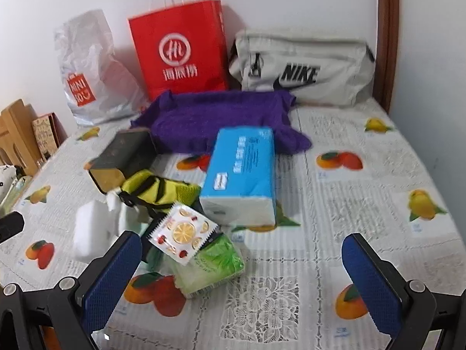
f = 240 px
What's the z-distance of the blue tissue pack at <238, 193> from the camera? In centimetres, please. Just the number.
27.5

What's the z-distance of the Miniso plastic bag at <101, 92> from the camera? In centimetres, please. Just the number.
52.6

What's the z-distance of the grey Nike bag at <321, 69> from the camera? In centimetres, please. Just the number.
50.5

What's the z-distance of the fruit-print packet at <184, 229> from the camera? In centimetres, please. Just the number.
26.6

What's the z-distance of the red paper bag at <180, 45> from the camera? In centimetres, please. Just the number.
53.2

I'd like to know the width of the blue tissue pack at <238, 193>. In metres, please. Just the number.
0.086

